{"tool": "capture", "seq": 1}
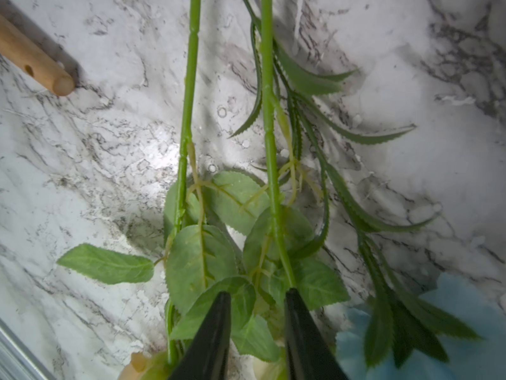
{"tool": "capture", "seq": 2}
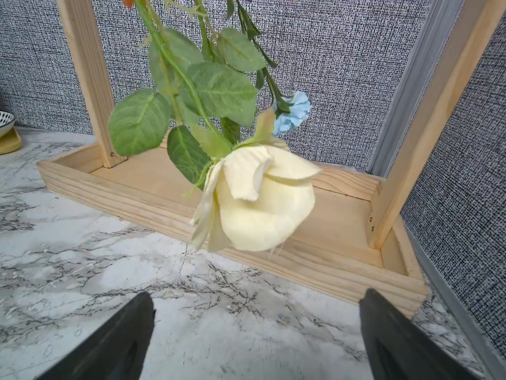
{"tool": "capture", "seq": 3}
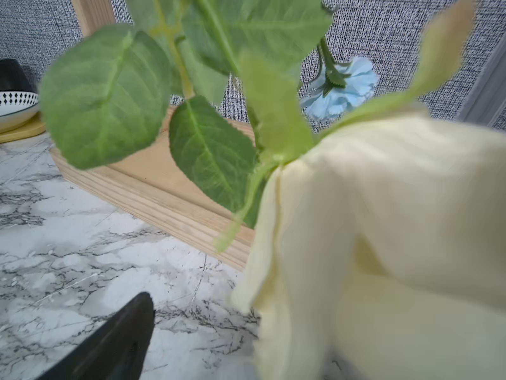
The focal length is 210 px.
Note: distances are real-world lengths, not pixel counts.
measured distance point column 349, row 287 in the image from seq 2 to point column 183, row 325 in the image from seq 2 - 0.19 meters
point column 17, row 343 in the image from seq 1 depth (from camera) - 0.21 meters
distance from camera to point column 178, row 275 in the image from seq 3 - 0.23 meters
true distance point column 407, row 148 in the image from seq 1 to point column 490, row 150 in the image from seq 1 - 0.04 meters
